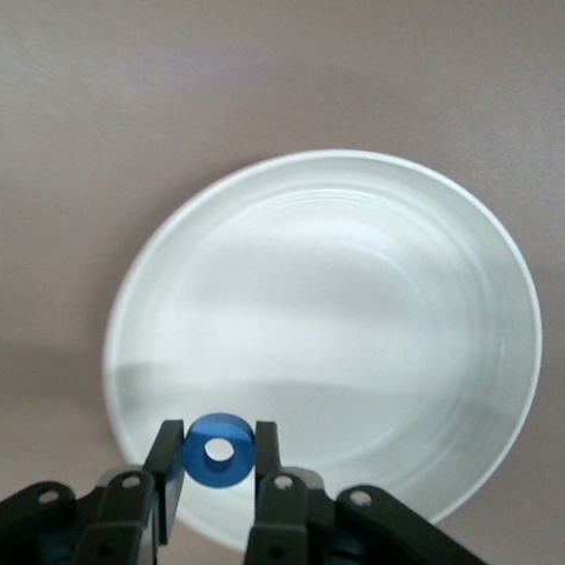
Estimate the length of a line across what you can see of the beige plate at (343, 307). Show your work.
Real size ≈ 19.1 cm
Edge pixels: (124, 282), (540, 365)
Size in pixels = √((540 - 124)² + (365 - 282)²) = 424 px
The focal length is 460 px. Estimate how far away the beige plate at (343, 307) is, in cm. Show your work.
Distance = focal length · real size / size in pixels = 460 · 19.1 / 424 = 20.7 cm
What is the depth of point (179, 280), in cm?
20.5
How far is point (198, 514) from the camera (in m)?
0.221
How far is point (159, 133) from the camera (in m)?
0.201
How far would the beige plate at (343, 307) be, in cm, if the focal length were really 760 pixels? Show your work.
Distance = focal length · real size / size in pixels = 760 · 19.1 / 424 = 34.2 cm
